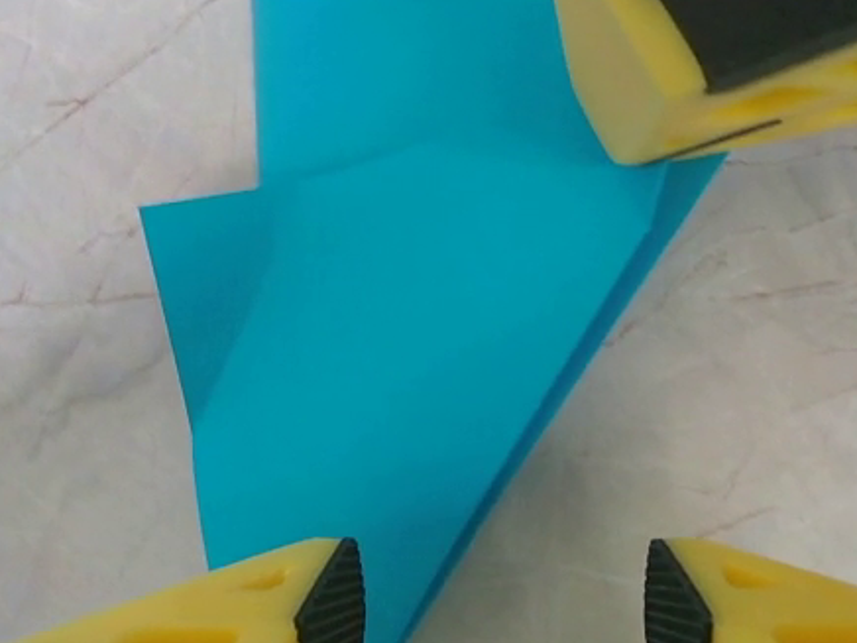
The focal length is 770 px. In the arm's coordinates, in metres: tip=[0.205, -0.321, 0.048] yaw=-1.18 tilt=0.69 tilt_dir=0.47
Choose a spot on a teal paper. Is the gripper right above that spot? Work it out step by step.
Teal paper: at (409, 325)
Where the gripper would land: (514, 552)
Error right in the image ≈ -0.017 m
Error up in the image ≈ 0.037 m
Image right, in the arm's axes = (cos(yaw), sin(yaw)) = (cos(-1.18), sin(-1.18)) = (0.381, -0.925)
Image up, in the arm's axes = (-sin(yaw), cos(yaw)) = (0.925, 0.381)
Move = error right · image right + error up · image up = -0.017 · (0.381, -0.925) + 0.037 · (0.925, 0.381) = (0.028, 0.030) m
Target = tip + move = (0.205, -0.321) + (0.028, 0.030) = (0.233, -0.291) m
Length of the move = √(0.028² + 0.030²) = 0.041 m
Lined up (within 0.02 m)? 0.041 ≥ 0.02, so no
